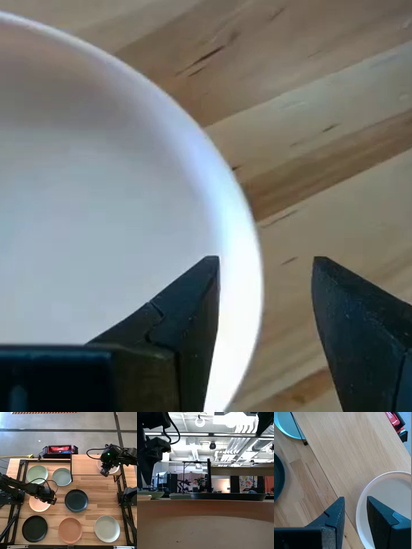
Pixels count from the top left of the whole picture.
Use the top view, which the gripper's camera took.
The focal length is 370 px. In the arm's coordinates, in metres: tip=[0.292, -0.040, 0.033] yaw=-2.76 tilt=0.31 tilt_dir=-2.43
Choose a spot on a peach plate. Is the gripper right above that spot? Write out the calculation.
Peach plate: pixel (18, 217)
Spot straight below the gripper: (236, 235)
Offset right in the picture ≈ -0.077 m
Offset up in the picture ≈ 0.010 m
Picture right, in the arm's axes = (cos(yaw), sin(yaw)) = (cos(-2.76), sin(-2.76)) = (-0.928, -0.372)
Picture up, in the arm's axes = (-sin(yaw), cos(yaw)) = (0.372, -0.928)
Move = offset right × picture right + offset up × picture up = -0.077 × (-0.928, -0.372) + 0.010 × (0.372, -0.928) = (0.075, 0.019) m
Goal = tip + move = (0.292, -0.040) + (0.075, 0.019) = (0.367, -0.021) m
Distance to move = √(0.075² + 0.019²) = 0.077 m
Lined up (within 0.02 m)? 0.077 ≥ 0.02, so no
